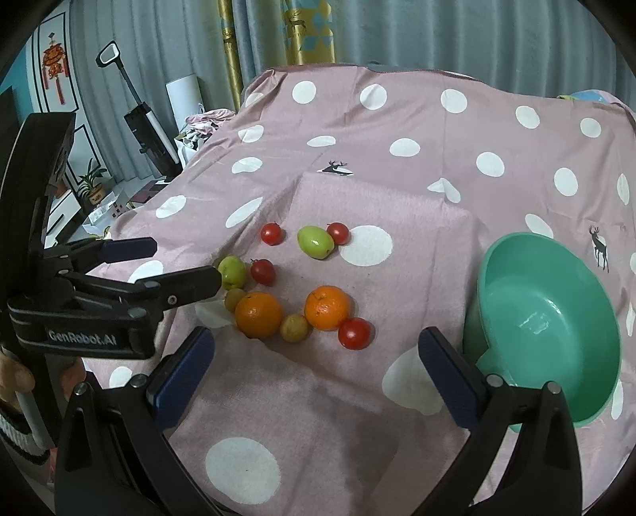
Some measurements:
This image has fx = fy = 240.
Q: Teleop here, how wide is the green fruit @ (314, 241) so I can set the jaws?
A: 4.7 centimeters
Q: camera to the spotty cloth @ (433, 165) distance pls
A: 42.6 centimeters
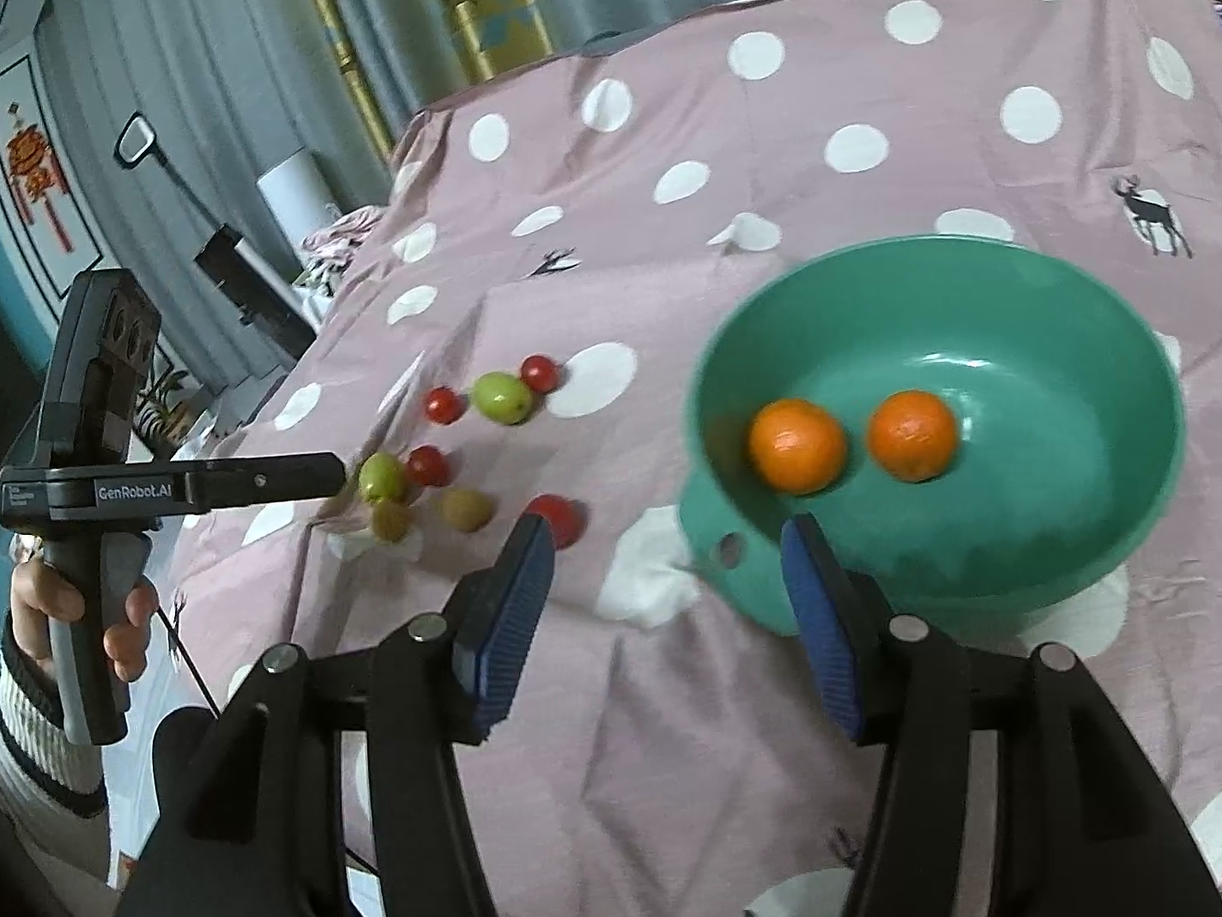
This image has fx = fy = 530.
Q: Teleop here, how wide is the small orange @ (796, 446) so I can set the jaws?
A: 4.6 centimeters
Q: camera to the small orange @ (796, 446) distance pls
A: 22.8 centimeters
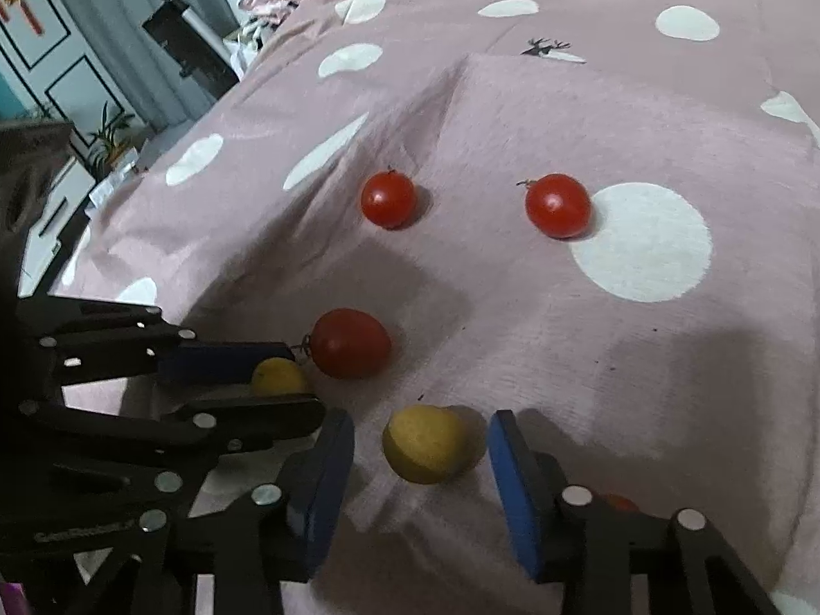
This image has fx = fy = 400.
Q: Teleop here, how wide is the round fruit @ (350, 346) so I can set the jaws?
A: 3.2 centimeters
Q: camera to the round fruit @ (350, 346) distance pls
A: 14.5 centimeters
